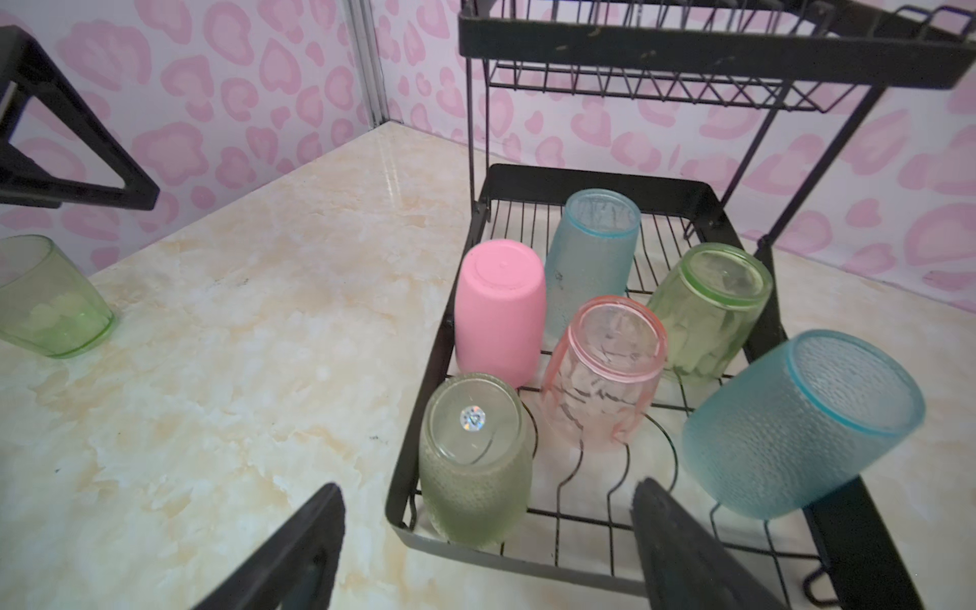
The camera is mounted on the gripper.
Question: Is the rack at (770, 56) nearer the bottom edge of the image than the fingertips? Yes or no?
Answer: No

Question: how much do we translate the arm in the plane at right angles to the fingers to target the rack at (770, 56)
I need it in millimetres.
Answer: 145 mm right and 117 mm up

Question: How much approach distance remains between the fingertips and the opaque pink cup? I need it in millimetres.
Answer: 142 mm

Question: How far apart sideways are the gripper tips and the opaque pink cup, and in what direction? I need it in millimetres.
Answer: 9 mm right

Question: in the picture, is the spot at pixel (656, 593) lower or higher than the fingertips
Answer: Lower

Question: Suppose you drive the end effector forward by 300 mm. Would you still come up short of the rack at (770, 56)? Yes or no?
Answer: No

